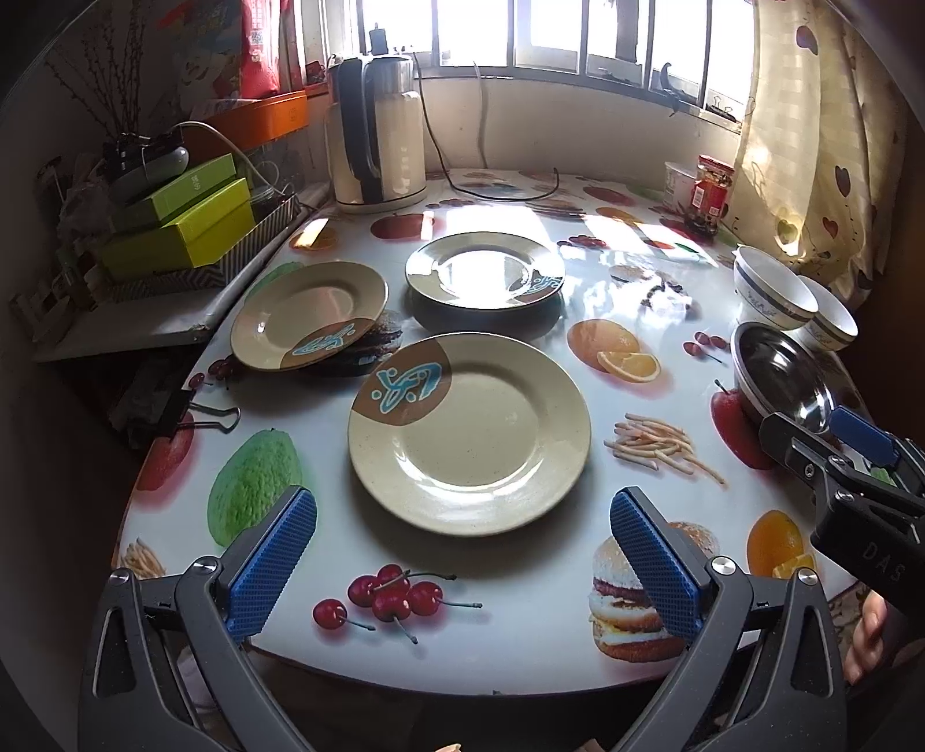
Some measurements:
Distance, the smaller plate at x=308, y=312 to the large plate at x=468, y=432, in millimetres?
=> 186
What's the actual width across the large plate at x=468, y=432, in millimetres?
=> 145
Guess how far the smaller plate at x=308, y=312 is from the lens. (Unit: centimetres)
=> 29.2
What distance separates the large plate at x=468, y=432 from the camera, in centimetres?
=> 21.6
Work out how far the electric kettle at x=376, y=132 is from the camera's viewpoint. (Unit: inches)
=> 14.3
